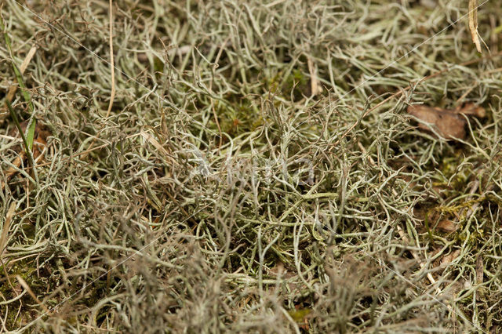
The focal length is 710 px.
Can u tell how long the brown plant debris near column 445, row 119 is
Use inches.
1
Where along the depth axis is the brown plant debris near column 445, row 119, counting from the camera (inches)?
9
